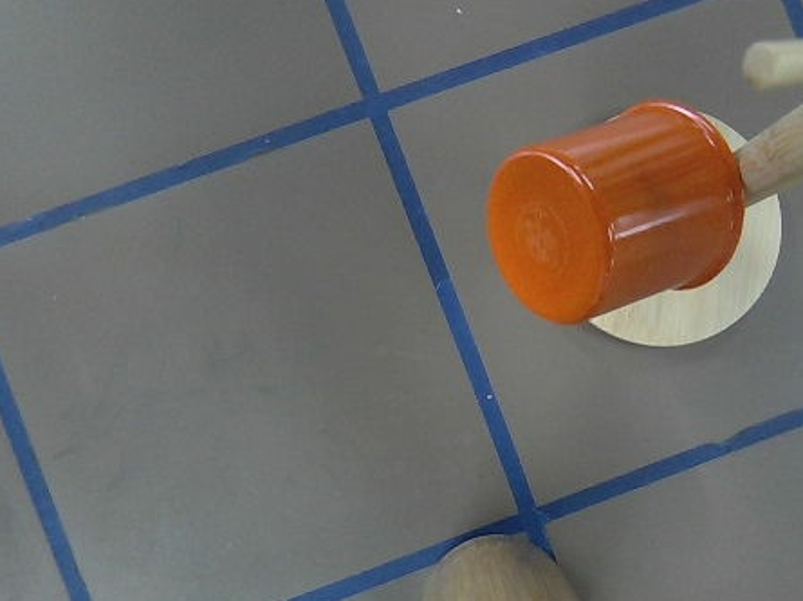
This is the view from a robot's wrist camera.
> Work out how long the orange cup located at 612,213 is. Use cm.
Roughly 9.6 cm
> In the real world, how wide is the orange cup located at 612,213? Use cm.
Roughly 6.3 cm
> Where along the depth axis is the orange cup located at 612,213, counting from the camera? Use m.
Roughly 0.282 m
